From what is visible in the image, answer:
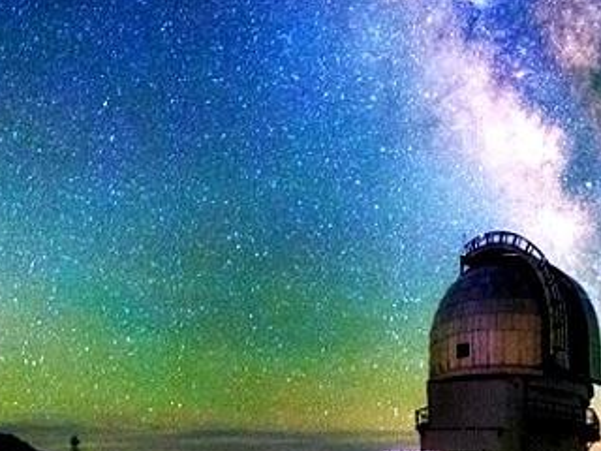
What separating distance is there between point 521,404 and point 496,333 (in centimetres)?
286

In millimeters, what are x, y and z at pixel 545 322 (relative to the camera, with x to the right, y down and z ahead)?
(9394, 3726, 41073)

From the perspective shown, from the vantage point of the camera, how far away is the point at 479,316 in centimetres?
4184

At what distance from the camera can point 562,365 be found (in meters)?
41.4

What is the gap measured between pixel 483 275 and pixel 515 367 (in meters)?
4.30

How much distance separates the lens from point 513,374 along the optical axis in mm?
40736

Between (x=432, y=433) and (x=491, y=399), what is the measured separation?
2.74 metres

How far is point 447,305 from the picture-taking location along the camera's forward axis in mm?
43963

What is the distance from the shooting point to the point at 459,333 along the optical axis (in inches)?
1673

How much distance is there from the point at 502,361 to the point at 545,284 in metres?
3.56

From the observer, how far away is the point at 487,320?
41575mm

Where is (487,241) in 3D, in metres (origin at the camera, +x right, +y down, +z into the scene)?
(7.86, 0.69, 45.21)

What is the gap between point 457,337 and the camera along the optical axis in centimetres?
4257

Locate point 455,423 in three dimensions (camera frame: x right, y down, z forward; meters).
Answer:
(5.99, 7.67, 41.60)

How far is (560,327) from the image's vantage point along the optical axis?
4144 cm

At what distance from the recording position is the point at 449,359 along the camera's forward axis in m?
42.8
